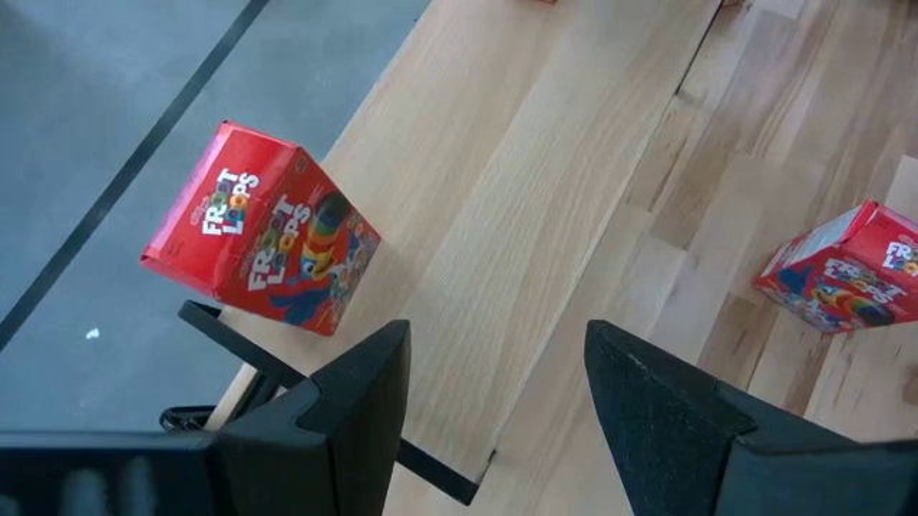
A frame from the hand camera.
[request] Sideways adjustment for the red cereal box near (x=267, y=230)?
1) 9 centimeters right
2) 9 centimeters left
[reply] 2) 9 centimeters left
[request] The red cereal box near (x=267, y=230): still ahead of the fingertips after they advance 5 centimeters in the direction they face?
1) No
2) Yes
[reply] 2) Yes
